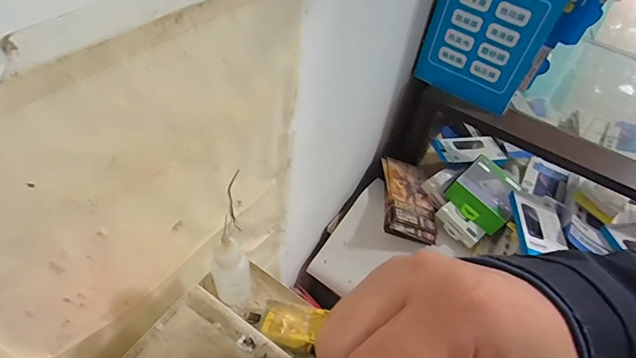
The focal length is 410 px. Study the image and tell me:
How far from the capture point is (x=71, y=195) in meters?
0.319

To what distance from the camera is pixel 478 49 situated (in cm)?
82.6

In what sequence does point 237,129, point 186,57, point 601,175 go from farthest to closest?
point 601,175, point 237,129, point 186,57

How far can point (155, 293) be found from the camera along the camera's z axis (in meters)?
0.476

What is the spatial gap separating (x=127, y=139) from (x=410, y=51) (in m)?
0.644

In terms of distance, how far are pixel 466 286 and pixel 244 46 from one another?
0.329m

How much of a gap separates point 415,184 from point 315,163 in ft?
0.936

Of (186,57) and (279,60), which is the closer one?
(186,57)

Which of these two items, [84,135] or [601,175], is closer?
[84,135]

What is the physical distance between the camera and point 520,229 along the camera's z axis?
2.775 ft

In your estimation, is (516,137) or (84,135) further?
(516,137)

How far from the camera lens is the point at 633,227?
2.844ft

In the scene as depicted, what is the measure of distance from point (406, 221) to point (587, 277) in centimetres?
72.4

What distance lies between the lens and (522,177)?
1174 millimetres

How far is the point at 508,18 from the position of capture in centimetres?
76.2

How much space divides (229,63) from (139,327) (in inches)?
12.36

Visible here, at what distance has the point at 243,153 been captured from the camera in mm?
495

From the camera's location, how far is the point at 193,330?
10.91 inches

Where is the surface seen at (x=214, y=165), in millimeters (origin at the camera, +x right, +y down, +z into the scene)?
(-114, -15, 451)

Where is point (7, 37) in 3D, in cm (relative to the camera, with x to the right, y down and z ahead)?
(-17.4, -7.9, 23.1)

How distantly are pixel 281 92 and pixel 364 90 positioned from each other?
1.165 feet

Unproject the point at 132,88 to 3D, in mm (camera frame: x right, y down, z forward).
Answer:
(-141, -69, 314)

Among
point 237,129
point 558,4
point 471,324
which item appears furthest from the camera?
point 558,4
